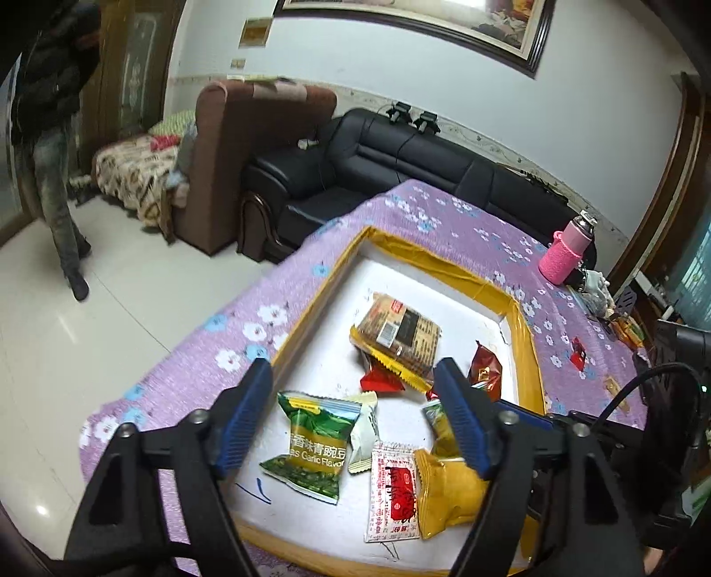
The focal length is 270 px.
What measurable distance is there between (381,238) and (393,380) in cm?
17.4

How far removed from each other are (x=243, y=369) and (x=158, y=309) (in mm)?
1136

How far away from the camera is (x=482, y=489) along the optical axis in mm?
133

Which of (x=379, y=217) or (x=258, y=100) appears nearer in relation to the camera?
(x=379, y=217)

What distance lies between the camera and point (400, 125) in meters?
1.36

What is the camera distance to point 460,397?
0.09m

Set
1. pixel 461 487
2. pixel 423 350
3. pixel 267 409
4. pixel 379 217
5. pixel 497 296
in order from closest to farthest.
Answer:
pixel 461 487, pixel 267 409, pixel 423 350, pixel 497 296, pixel 379 217

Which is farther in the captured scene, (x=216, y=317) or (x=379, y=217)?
(x=379, y=217)

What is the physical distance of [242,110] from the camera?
899 mm

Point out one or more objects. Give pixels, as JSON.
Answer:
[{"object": "tray", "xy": [525, 320]}]

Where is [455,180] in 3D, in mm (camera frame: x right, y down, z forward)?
(567, -616, 1343)

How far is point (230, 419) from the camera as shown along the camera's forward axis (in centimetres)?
7.2

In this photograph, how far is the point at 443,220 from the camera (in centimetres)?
53.8

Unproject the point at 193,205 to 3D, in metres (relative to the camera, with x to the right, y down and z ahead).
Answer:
(-0.800, -0.437, 1.156)

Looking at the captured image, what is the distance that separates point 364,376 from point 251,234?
131.0 centimetres

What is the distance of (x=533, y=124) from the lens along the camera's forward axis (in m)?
1.15

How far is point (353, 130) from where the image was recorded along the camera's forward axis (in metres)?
1.40

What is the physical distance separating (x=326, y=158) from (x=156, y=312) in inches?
47.22
